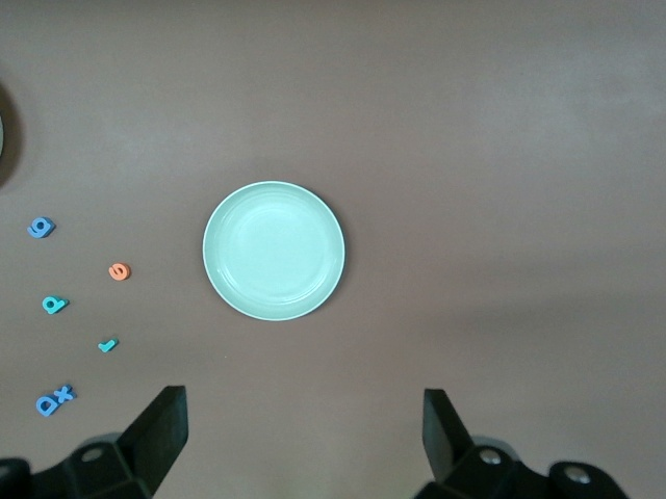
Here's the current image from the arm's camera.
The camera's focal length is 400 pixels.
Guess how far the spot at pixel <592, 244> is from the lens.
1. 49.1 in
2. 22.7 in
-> 2
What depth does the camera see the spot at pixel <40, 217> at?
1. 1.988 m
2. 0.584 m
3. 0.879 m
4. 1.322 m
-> 2
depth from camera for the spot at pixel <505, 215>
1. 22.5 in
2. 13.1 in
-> 1
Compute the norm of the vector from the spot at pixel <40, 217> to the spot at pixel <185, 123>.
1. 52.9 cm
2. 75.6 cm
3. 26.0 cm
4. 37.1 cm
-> 3
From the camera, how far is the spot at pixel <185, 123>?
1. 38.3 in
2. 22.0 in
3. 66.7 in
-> 2
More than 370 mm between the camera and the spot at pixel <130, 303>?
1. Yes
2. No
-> 1
